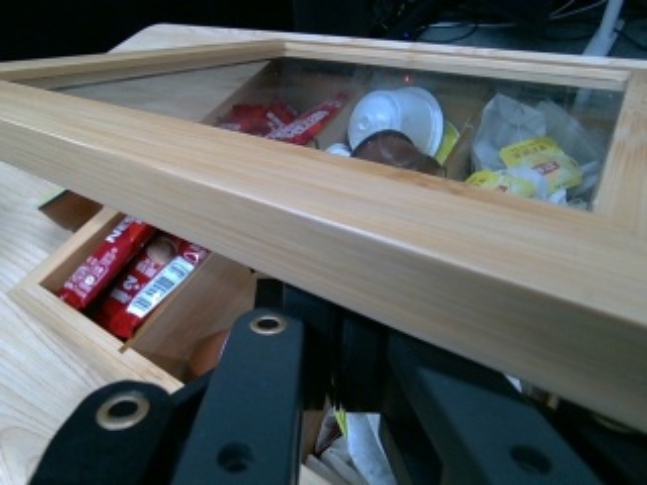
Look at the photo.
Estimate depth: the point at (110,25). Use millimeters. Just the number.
968
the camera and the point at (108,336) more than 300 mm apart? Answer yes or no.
no
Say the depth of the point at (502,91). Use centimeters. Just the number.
23.4
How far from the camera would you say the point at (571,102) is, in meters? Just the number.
0.222
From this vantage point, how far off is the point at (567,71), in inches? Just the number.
8.8
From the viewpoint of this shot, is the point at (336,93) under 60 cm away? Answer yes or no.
yes
